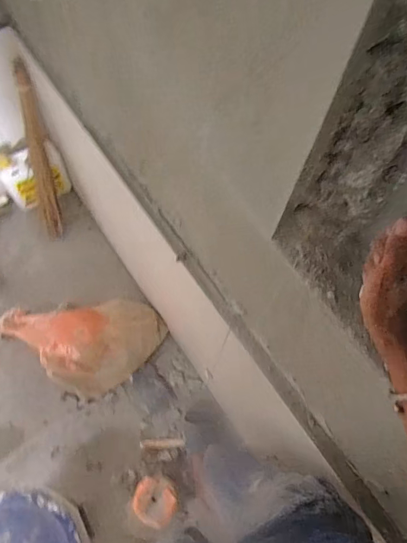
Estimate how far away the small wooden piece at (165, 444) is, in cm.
119.8
